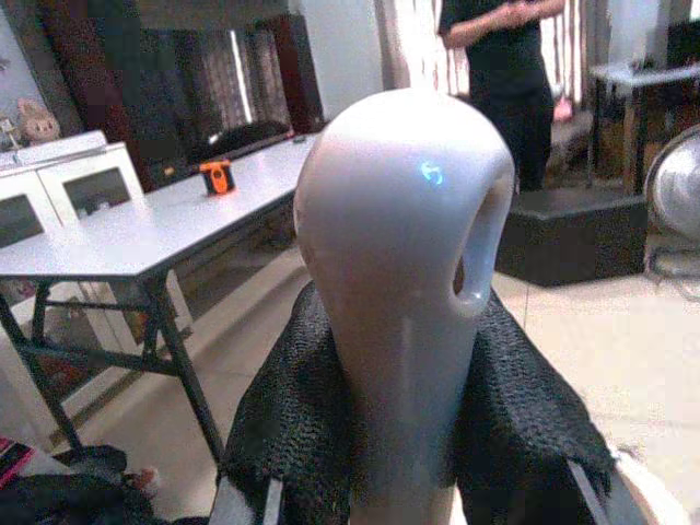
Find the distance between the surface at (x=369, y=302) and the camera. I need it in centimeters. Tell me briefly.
Estimated at 5.7cm.
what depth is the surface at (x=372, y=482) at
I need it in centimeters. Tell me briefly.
Around 7.2cm.
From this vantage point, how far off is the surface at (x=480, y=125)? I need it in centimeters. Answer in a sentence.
Its depth is about 6.4cm.
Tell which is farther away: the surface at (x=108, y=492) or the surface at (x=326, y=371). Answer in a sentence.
I think the surface at (x=108, y=492).
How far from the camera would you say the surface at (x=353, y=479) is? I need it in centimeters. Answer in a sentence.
I'd estimate 7.2cm.
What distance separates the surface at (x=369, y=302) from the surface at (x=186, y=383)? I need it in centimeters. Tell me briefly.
About 84.5cm.
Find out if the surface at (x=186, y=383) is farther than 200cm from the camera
no
